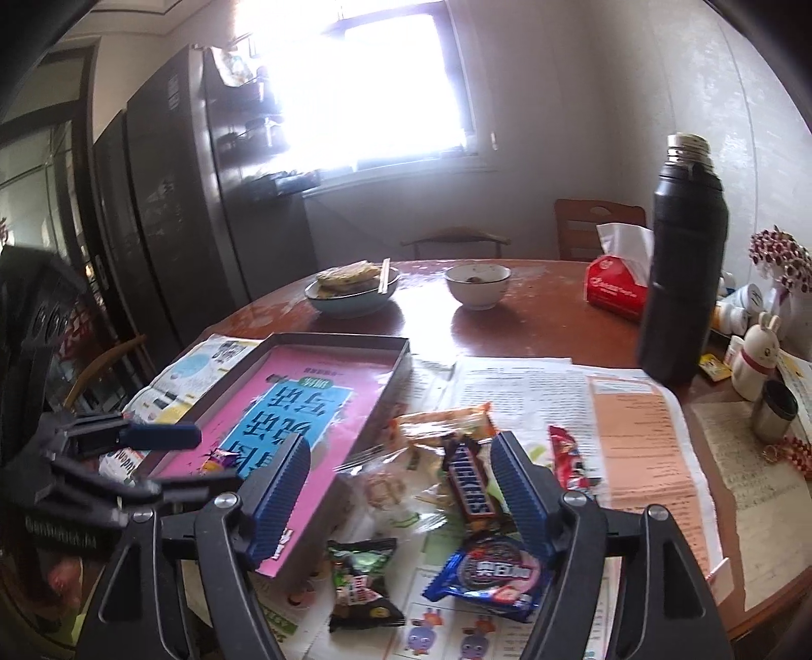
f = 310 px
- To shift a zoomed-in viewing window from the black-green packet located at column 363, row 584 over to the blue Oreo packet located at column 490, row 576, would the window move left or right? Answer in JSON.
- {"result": "right"}
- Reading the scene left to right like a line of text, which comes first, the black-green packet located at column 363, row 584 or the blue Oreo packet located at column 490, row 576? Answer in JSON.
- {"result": "the black-green packet"}
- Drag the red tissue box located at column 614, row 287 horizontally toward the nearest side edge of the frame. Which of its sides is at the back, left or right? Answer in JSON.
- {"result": "left"}
